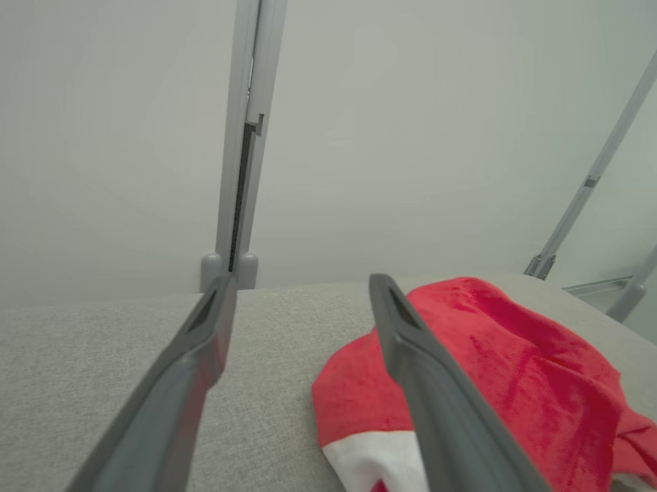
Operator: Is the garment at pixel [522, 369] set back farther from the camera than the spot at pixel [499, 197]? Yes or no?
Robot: no
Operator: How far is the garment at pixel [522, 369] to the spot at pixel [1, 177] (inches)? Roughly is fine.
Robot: 25
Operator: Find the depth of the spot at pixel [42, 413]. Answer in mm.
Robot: 179
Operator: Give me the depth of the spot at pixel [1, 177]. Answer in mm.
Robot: 423
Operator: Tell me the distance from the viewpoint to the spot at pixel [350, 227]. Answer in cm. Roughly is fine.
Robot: 74
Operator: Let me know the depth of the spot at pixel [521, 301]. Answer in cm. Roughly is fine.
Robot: 49
